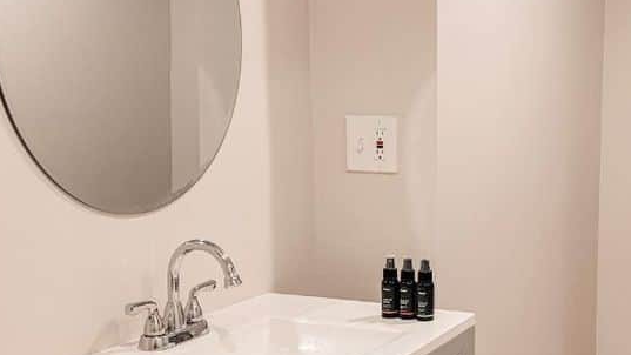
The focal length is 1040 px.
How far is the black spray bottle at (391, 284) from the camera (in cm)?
219.5
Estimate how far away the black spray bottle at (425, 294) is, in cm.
216.0
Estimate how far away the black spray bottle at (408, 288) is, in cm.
218.0
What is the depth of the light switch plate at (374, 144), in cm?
249.0
